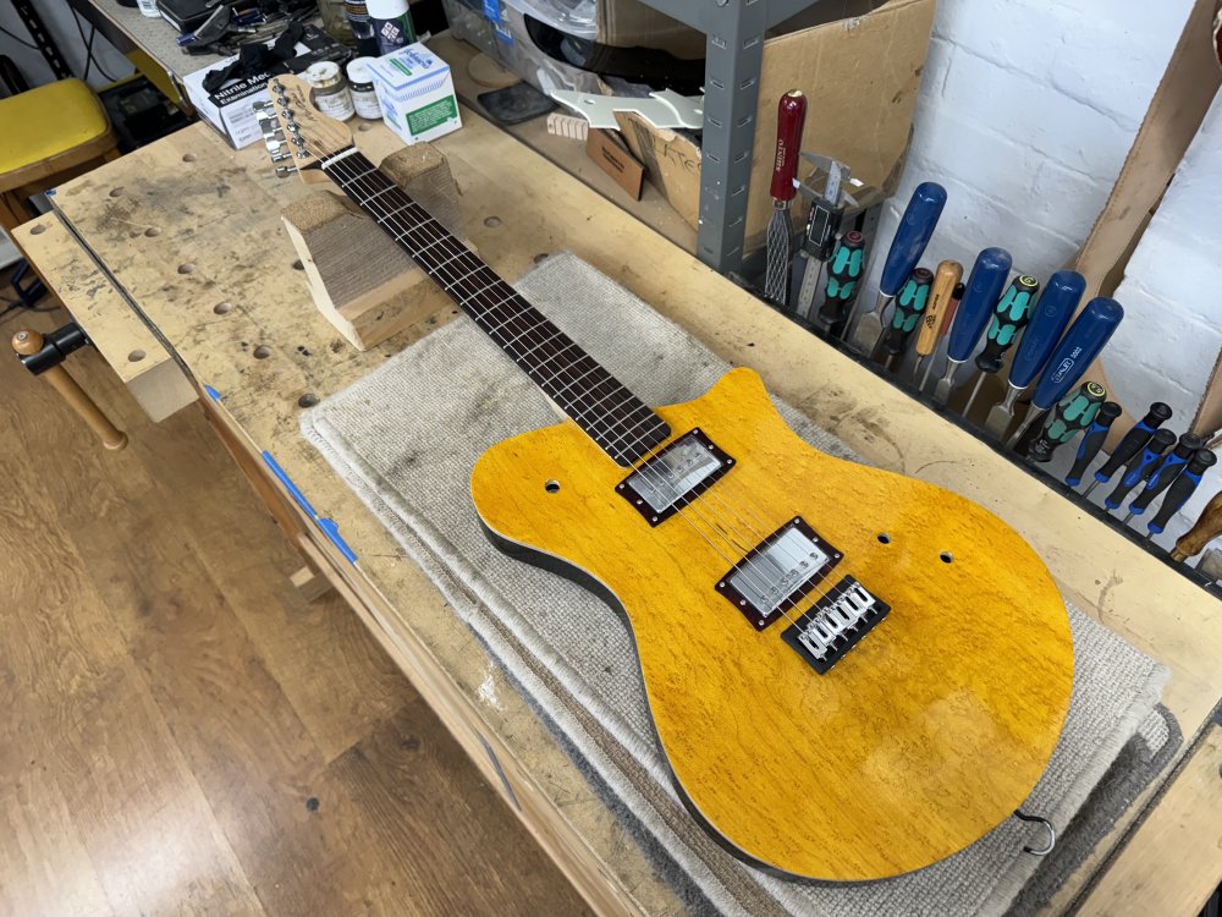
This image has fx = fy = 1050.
Which one's nearer, the electric guitar or the wooden block @ (369, 253)?
the electric guitar
